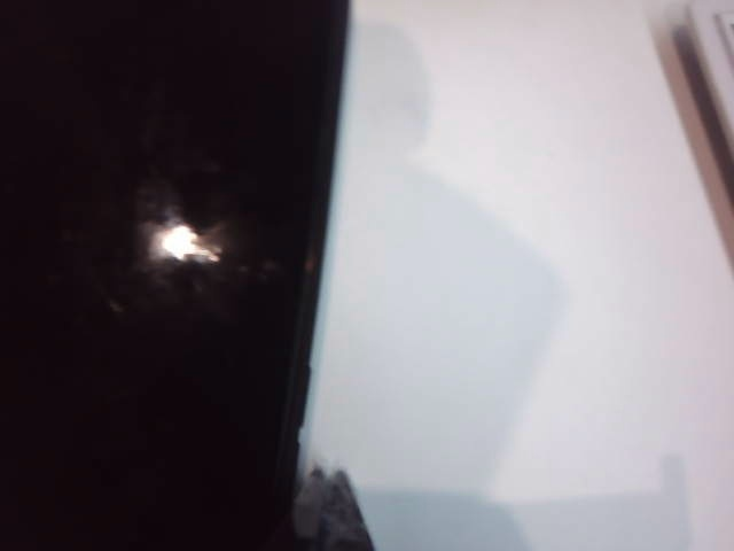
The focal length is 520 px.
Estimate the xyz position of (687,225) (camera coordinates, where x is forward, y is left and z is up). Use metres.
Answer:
(0.131, -0.079, 0.012)

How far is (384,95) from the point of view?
0.410ft

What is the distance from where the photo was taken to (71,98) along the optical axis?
0.110 metres

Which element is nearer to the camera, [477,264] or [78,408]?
[78,408]

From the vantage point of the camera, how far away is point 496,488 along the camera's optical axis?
0.366 ft

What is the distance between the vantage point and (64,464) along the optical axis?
0.095 meters

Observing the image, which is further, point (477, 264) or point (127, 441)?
point (477, 264)

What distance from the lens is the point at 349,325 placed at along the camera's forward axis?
0.113m

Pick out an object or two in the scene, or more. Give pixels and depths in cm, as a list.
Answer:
- phone (150,288): 10.4 cm

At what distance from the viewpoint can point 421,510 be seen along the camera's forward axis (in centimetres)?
10.8

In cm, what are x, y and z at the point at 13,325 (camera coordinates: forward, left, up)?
(9.9, 6.8, -1.0)

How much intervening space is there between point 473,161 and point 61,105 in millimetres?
91

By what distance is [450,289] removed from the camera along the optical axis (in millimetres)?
118

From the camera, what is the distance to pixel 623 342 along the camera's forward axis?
12.3 cm

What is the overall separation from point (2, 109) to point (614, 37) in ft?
0.481

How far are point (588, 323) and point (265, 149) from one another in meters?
0.084
